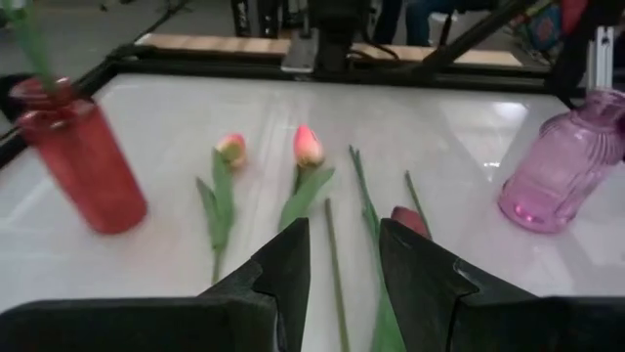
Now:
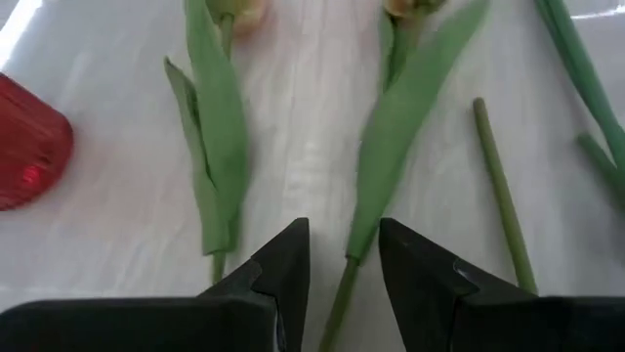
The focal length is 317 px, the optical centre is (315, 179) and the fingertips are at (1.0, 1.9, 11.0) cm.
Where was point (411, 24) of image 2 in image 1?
[306, 171]
